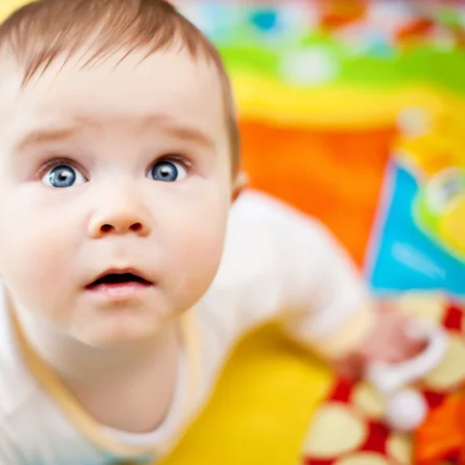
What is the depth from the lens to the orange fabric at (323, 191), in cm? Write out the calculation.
Edge pixels: (241, 134), (395, 134)
Real span parallel to the image plane: about 21.4 cm
Apparent span = 395 - 241 = 154 px
Focal length: about 720 px
Distance from the camera = focal length * real span / apparent span = 720 * 21.4 / 154 = 100.1 cm
